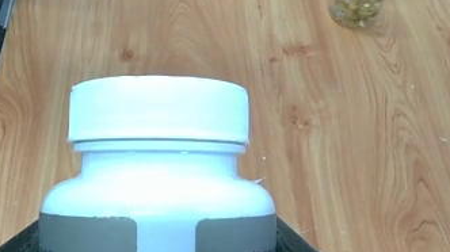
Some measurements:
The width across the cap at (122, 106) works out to 1.2 cm.
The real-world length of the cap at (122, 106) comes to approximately 3.6 cm.
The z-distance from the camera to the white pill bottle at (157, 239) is 8.9 cm.
